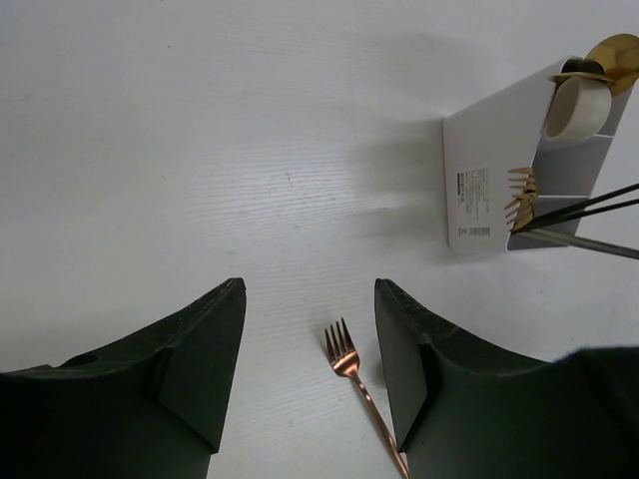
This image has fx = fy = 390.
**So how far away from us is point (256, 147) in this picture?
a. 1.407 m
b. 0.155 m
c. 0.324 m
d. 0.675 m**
c

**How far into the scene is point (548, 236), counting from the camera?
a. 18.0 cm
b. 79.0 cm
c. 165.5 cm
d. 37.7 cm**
d

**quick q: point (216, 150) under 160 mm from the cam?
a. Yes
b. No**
b

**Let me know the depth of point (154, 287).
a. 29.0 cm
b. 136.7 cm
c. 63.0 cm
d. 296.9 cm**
a

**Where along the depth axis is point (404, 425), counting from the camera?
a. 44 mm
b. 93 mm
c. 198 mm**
b

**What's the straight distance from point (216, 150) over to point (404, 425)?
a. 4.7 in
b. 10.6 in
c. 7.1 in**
b

